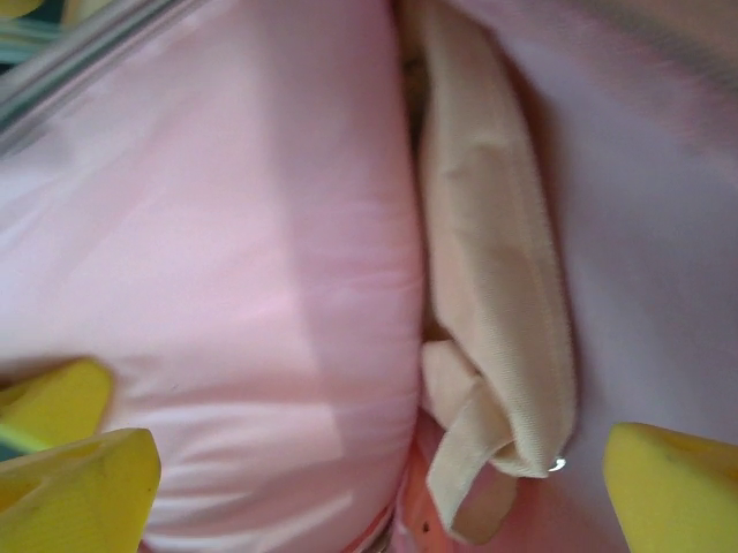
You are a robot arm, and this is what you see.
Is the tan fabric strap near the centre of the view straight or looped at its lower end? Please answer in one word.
Looped
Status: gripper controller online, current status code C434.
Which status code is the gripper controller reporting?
The gripper controller is reporting status code C434.
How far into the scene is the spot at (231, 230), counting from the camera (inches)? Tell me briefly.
6.9 inches or so.
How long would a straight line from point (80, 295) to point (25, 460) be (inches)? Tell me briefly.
~4.3 inches
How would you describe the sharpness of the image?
Somewhat soft and blurry
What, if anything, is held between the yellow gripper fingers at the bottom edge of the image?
Nothing
